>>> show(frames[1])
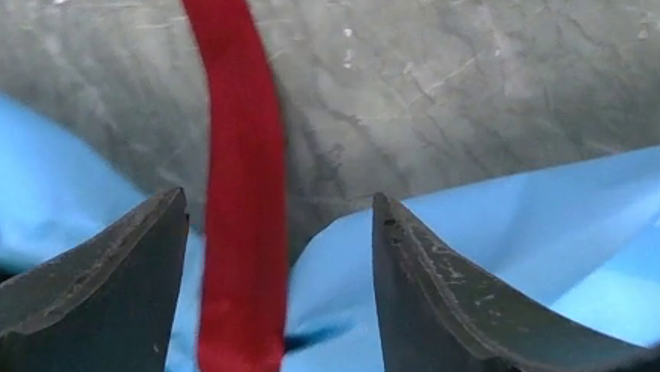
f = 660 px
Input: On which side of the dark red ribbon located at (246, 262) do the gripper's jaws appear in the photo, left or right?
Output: right
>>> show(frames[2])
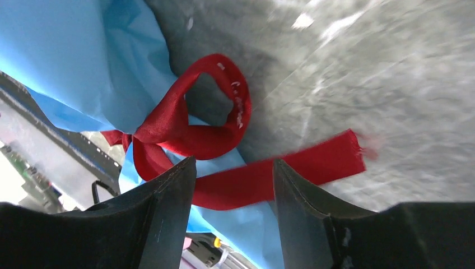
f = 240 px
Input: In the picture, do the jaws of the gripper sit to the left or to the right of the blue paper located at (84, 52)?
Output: right
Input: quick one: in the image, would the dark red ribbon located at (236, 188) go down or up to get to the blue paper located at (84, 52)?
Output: up
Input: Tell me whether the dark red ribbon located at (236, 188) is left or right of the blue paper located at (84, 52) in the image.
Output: right
